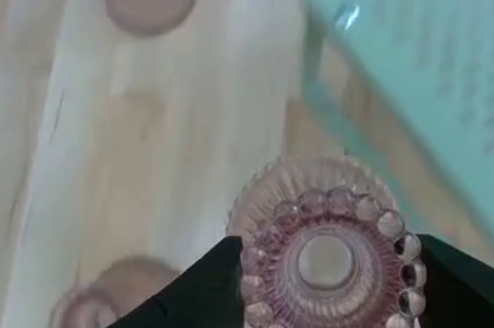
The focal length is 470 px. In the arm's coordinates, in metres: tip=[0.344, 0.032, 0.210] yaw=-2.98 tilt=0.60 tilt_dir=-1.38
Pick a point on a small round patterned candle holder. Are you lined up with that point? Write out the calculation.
Small round patterned candle holder: at (331, 265)
Going straight down, the gripper lands at: (340, 265)
Gap right in the image ≈ -0.002 m
Gap up in the image ≈ -0.001 m
Image right, in the arm's axes = (cos(yaw), sin(yaw)) = (cos(-2.98), sin(-2.98)) = (-0.987, -0.161)
Image up, in the arm's axes = (-sin(yaw), cos(yaw)) = (0.161, -0.987)
Move = gap right × image right + gap up × image up = -0.002 × (-0.987, -0.161) + (-0.001) × (0.161, -0.987) = (0.002, 0.001) m
Goal = tip + move = (0.344, 0.032) + (0.002, 0.001) = (0.346, 0.033) m
Distance to move = √(0.002² + 0.001²) = 0.002 m
Lined up (within 0.02 m)? 0.002 < 0.02, so yes
